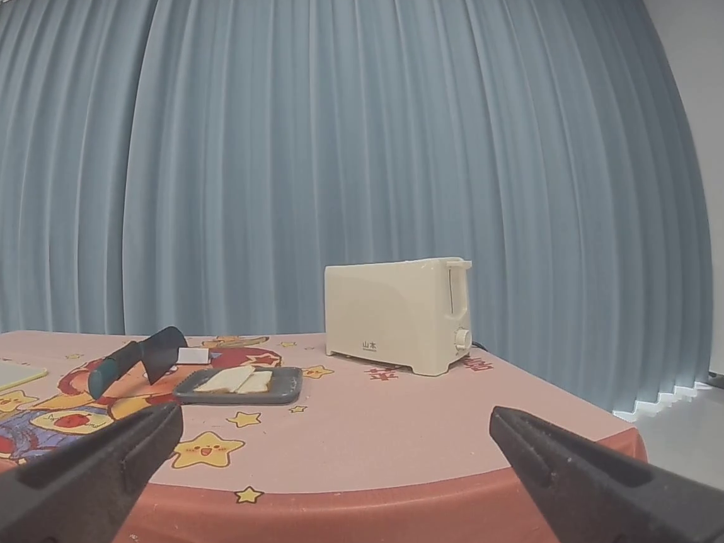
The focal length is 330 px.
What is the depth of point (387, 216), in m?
1.29
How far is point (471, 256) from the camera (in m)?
1.27
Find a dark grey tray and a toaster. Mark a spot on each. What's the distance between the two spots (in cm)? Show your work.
Dark grey tray: pixel (286, 378), depth ~ 41.5 cm
Toaster: pixel (404, 315), depth ~ 44.1 cm
Offset in the image plane ~ 17.9 cm
Depth offset = 44.1 - 41.5 = 2.6 cm
Distance = sqrt(offset in the image plane**2 + depth offset**2) = sqrt(17.9**2 + 2.6**2) = 18.1 cm
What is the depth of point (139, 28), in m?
1.27
